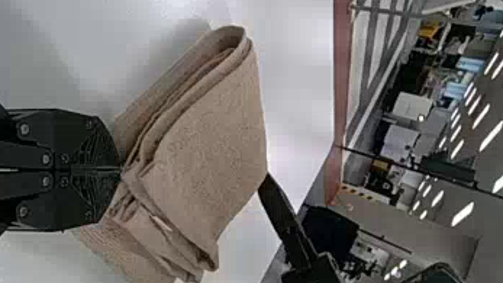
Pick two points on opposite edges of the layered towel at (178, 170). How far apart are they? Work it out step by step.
Real size: about 21.8 cm
Edges: (125, 275), (247, 37)
Apparent size = sqrt((247 - 125)^2 + (275 - 37)^2) = 267 px
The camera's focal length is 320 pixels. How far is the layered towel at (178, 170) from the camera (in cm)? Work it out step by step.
Depth = focal length * real size / apparent size = 320 * 21.8 / 267 = 26.1 cm
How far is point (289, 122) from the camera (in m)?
0.52
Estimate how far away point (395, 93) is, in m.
7.89
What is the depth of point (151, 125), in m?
0.22
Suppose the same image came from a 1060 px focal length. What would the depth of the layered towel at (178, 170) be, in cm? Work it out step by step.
Depth = focal length * real size / apparent size = 1060 * 21.8 / 267 = 86.5 cm
